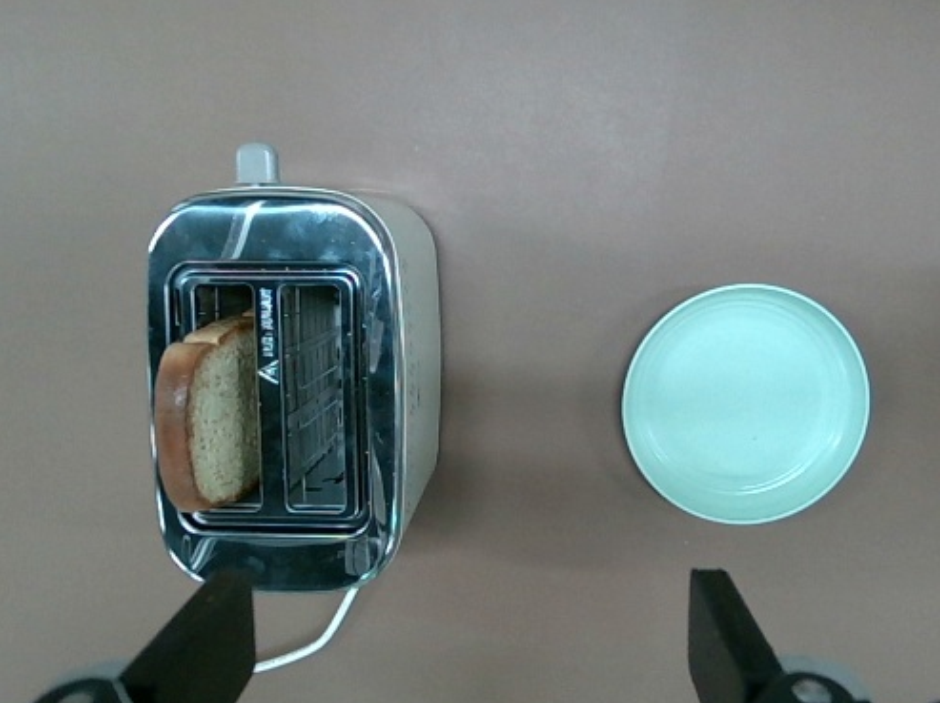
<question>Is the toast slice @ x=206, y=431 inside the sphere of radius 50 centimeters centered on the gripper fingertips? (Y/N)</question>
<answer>Y</answer>
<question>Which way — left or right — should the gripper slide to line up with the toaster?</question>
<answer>left</answer>
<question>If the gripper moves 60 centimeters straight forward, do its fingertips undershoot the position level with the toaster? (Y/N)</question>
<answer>N</answer>
